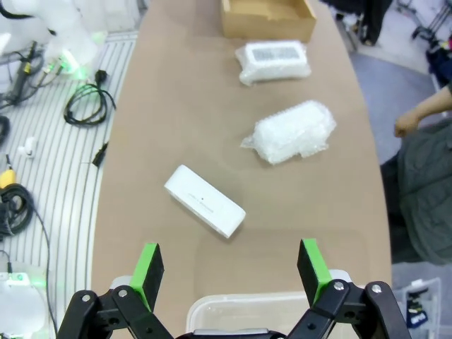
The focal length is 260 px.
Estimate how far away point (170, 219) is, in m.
0.454
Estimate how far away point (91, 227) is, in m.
0.564
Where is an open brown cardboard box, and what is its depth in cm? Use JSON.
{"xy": [268, 18], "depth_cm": 55.8}
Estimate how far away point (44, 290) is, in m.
0.484
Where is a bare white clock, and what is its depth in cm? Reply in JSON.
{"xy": [205, 200], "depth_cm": 39.6}
